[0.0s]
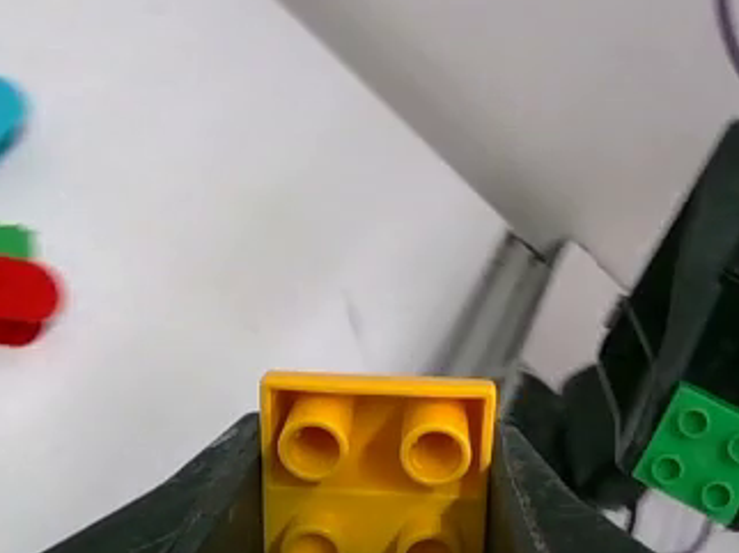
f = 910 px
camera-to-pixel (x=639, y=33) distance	73.9 cm
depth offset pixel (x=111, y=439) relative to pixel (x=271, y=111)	-22.3 cm
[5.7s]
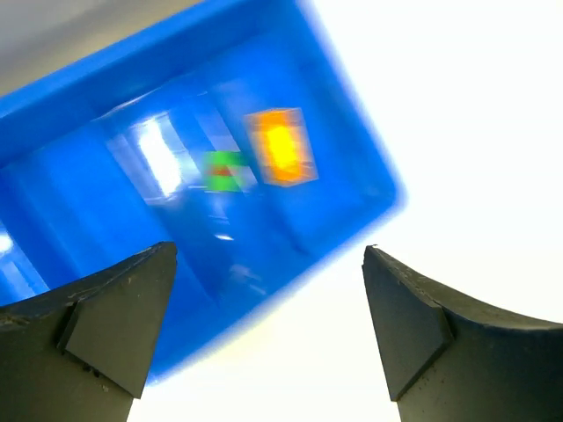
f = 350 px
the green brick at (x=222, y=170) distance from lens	28.2 cm
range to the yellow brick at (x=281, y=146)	30.7 cm
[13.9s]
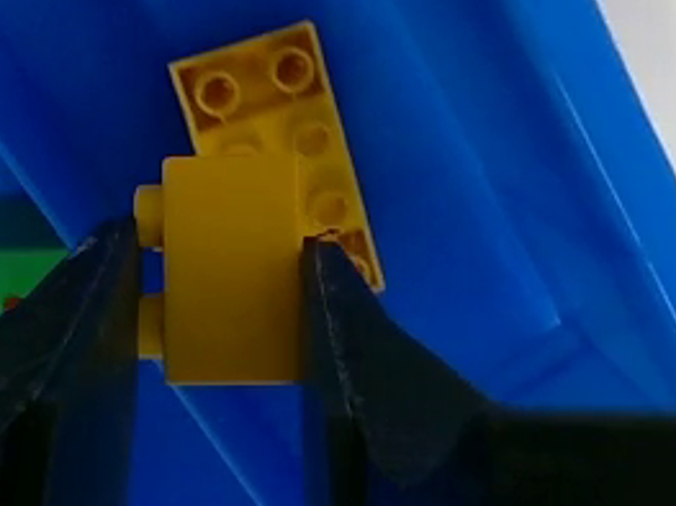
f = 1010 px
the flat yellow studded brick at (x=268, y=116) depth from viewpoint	21.1 cm
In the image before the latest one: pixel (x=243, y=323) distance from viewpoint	24.0 cm
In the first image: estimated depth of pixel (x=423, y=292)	72.1 cm
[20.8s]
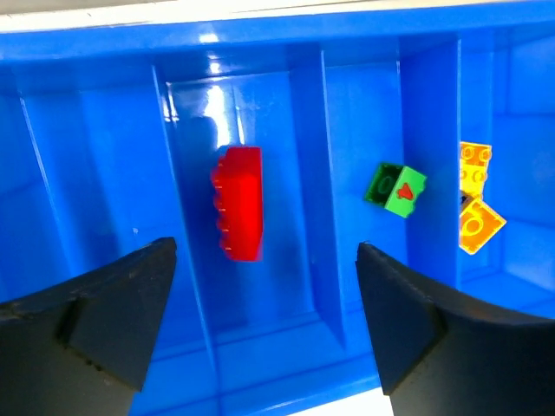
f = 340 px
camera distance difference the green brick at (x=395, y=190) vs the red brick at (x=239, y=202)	4.4 cm
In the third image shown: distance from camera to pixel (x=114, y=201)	22.7 cm
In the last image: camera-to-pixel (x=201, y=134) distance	21.8 cm
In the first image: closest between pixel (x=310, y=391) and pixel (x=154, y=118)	pixel (x=310, y=391)
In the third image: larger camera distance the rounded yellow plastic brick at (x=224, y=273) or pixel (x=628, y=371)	pixel (x=628, y=371)
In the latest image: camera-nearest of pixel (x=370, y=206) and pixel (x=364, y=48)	pixel (x=364, y=48)
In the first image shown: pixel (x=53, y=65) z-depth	62.5 cm
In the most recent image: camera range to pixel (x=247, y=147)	20.8 cm
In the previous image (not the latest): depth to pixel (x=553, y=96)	16.2 cm
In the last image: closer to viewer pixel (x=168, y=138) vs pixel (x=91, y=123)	pixel (x=168, y=138)
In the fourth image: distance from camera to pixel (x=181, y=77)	19.6 cm
